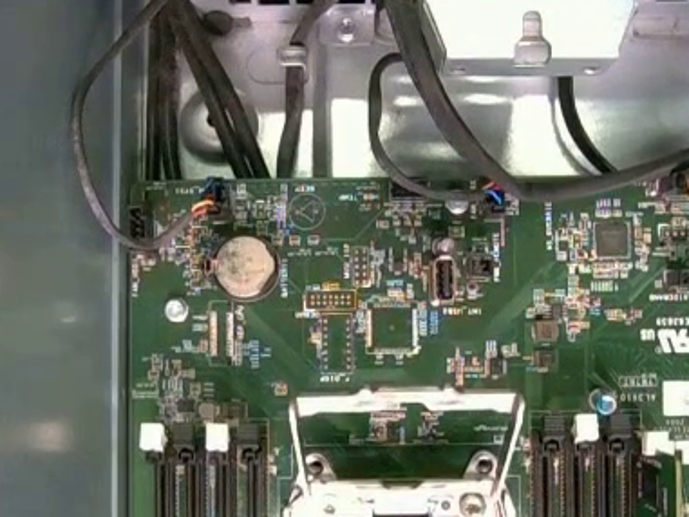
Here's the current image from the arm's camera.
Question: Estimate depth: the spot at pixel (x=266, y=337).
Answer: 0.240 metres.

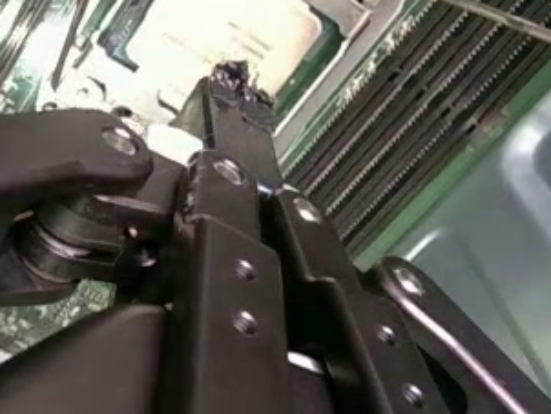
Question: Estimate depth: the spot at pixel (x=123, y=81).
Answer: 0.197 metres.

